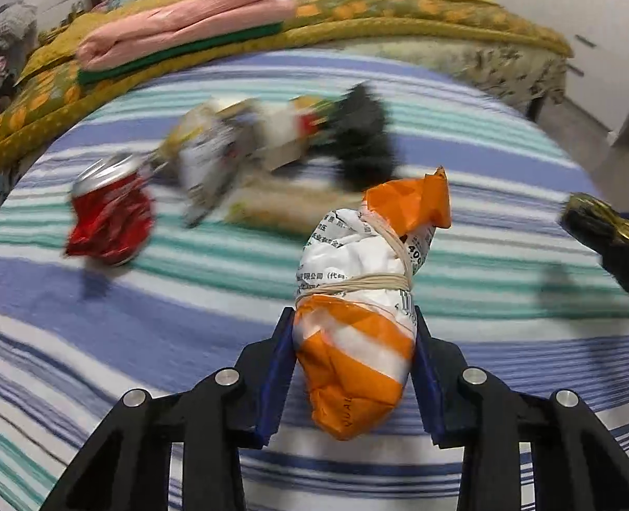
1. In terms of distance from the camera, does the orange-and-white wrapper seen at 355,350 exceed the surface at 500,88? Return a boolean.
False
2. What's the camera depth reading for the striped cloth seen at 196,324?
168mm
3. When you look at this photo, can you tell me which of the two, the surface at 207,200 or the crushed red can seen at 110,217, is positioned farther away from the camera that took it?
The surface at 207,200
